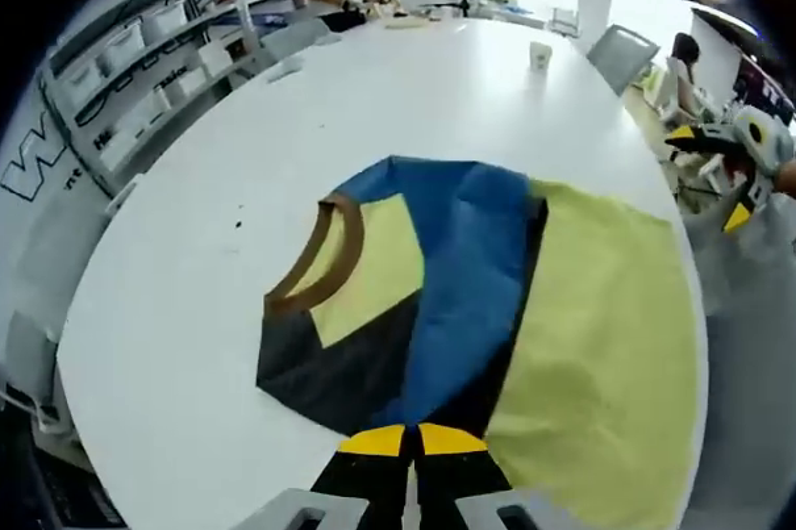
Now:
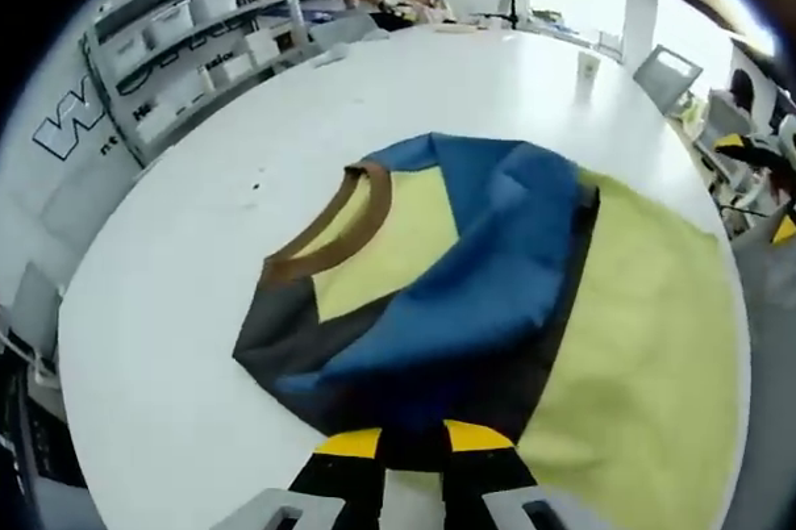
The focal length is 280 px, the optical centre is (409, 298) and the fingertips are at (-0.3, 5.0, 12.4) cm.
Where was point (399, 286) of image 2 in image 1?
[382, 310]
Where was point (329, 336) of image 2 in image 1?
[333, 359]
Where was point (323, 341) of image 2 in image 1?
[329, 364]
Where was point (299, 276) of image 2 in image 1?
[298, 311]
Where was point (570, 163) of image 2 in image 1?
[521, 177]
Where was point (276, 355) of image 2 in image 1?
[295, 380]
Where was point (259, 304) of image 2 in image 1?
[269, 338]
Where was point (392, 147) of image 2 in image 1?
[358, 177]
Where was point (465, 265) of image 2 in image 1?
[434, 286]
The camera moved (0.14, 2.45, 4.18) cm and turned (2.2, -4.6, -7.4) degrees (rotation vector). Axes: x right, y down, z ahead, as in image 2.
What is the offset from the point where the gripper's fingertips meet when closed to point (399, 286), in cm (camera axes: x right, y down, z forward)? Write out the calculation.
Match in image 1: (382, 310)
Lens distortion: small
Corrected for the turn = (382, 310) rotated by (-2.2, 4.6, 7.4) degrees = (402, 319)
Parallax in y = 319 - 286 = 33 px
Pixels from centre = 319 - 298 = 21 px
Depth = (focal length * move down - pixels from centre * move ahead) / parallax = (280 * 2.45 - 21 * 4.18) / 33 = (686 - 87.78) / 33 = 598.22 / 33 = 18.1 cm
Right of the camera = (x - centre x) * depth / focal length = (399 - 409) * 18.1 / 280 = -0.6 cm
Down from the camera = (y - centre y) * depth / focal length = (286 - 298) * 18.1 / 280 = -0.8 cm
Offset = (right, down, depth) - fingertips = (-0.6, -0.8, 18.1) - (-0.3, 5.0, 12.4) = (-0.3, -5.8, 5.7) cm
Between the fingers? no
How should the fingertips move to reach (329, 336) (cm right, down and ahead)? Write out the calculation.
Match in image 1: (333, 359)
Lens distortion: too large to triangulate
Depth: about 16.5 cm
Right of the camera = (x - centre x) * depth / focal length = (329 - 409) * 16.5 / 280 = -4.7 cm
Down from the camera = (y - centre y) * depth / focal length = (336 - 298) * 16.5 / 280 = 2.2 cm
Offset = (right, down, depth) - fingertips = (-4.7, 2.2, 16.5) - (-0.3, 5.0, 12.4) = (-4.4, -2.8, 4.1) cm
Between the fingers? no
